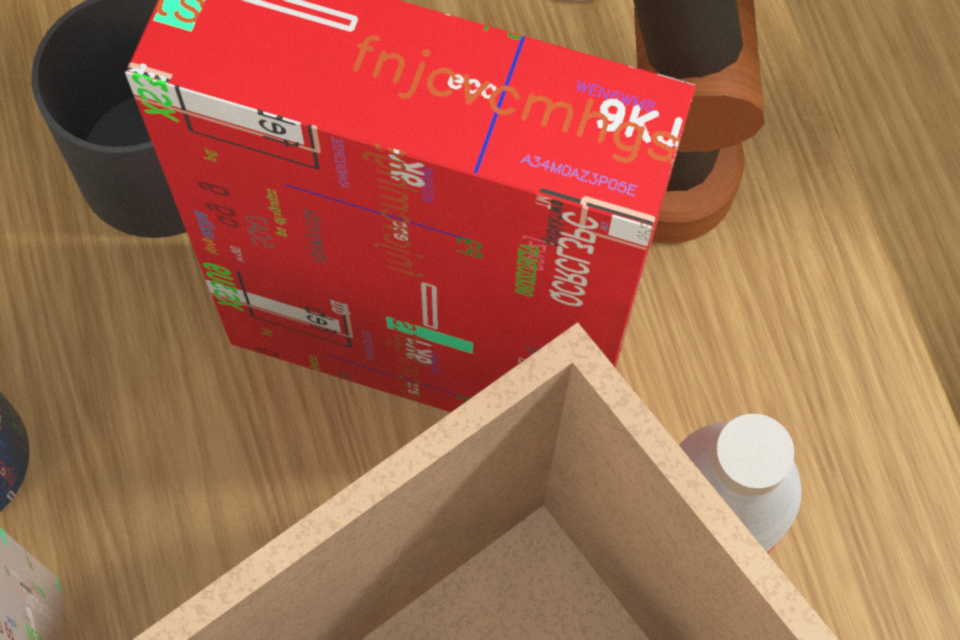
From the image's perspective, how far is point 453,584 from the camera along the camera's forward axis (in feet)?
2.604

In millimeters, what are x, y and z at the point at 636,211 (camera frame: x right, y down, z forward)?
(53, -37, 556)

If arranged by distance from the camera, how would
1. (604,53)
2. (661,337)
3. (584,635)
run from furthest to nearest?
(604,53) > (661,337) > (584,635)

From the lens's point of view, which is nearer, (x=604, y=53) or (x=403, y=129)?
(x=403, y=129)

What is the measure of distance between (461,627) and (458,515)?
0.112 meters

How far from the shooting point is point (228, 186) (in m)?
0.640

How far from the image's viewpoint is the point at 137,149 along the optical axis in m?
0.765

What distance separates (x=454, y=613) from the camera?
2.587ft

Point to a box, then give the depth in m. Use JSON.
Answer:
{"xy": [405, 184], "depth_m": 0.585}

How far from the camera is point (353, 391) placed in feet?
2.725

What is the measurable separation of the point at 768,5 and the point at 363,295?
33.9cm

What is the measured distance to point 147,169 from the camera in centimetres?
78.4

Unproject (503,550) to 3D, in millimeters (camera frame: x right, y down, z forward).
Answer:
(12, 113, 800)

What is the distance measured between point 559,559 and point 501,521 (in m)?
0.046

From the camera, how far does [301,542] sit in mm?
580

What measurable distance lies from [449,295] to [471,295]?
0.012m

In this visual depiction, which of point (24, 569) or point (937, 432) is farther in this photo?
point (937, 432)

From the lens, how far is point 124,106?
2.891ft
